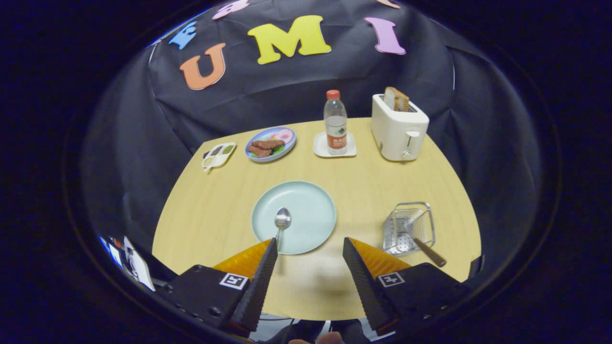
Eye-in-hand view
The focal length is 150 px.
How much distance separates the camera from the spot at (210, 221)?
0.359 m

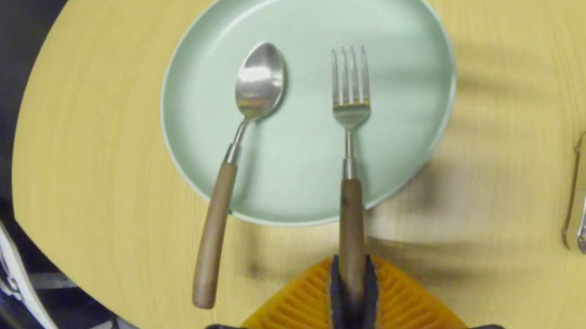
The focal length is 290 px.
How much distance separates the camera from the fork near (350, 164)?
0.155 m

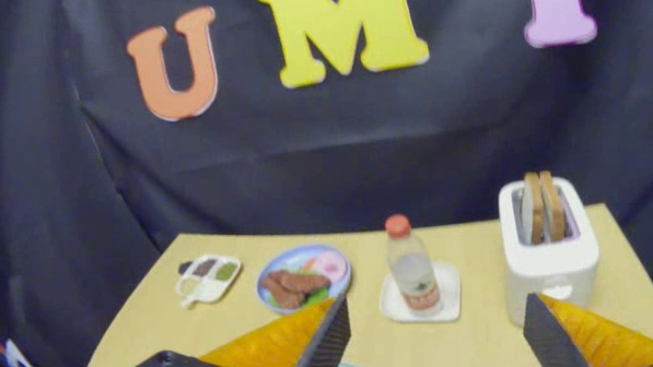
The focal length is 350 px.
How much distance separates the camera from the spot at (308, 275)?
0.670 m

